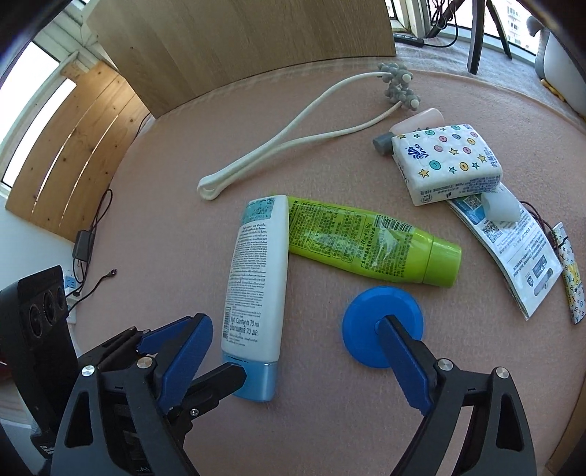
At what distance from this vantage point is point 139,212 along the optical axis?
0.286 metres

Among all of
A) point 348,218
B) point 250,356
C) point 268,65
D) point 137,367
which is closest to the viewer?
point 137,367

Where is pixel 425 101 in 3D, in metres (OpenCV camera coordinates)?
(0.136, -0.159, 0.165)

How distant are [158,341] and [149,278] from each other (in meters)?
0.106

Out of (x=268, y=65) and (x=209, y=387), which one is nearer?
(x=209, y=387)

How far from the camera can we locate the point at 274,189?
0.194 m

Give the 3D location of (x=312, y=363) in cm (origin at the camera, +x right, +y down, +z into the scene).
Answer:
(1.3, 7.3, 14.0)

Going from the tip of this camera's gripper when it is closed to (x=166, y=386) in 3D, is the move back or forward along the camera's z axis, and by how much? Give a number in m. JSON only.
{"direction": "back", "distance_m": 0.070}

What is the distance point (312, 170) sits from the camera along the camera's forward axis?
0.186m

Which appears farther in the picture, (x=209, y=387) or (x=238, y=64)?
(x=238, y=64)

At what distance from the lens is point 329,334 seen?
0.466 ft

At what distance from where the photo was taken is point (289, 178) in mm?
192

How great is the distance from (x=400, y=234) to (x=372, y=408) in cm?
11.3

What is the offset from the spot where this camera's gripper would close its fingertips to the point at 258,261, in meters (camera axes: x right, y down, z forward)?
(-0.024, -0.032, 0.013)

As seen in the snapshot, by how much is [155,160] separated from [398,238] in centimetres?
40.3

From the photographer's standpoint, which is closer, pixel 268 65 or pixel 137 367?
pixel 137 367

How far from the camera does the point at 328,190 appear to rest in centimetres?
17.4

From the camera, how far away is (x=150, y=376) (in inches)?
2.37

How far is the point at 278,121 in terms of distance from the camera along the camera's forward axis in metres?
0.225

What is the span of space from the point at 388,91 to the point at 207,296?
26.4cm

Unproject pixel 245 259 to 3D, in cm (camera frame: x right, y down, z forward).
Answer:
(-3.2, 0.3, 14.7)

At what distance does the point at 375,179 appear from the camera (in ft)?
0.530

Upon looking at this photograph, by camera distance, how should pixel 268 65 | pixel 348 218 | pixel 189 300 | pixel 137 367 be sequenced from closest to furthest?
pixel 137 367, pixel 348 218, pixel 189 300, pixel 268 65

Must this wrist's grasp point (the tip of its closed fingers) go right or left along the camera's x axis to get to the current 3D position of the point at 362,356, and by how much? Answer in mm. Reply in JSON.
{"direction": "right", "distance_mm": 39}

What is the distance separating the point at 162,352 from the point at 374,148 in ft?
0.665

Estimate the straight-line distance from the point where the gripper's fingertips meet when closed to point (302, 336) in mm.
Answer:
28

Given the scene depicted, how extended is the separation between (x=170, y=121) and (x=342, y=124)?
0.392 m
